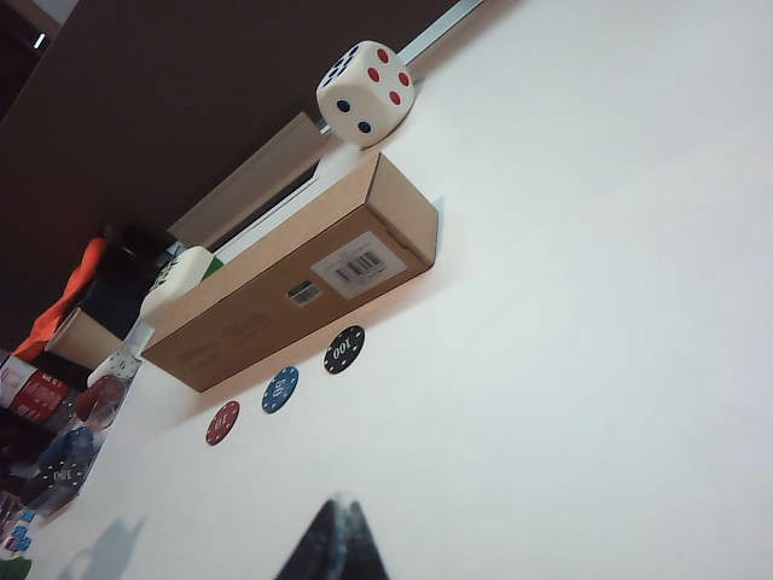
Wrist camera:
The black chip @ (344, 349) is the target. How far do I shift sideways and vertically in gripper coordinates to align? The in-plane displacement from the gripper axis to the black chip @ (344, 349) amounts to 30 mm to the left and 156 mm down.
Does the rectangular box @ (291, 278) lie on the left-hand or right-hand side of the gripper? Left for the rectangular box @ (291, 278).
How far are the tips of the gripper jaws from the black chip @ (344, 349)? I estimate 290 mm.
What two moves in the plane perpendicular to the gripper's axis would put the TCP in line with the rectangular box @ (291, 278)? Move the gripper 72 mm to the left and 122 mm down.
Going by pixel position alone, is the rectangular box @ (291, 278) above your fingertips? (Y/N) Y.
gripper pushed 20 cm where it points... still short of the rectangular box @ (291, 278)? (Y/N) Y
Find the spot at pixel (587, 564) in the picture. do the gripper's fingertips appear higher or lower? In the picture, the gripper's fingertips appear higher than the spot at pixel (587, 564).
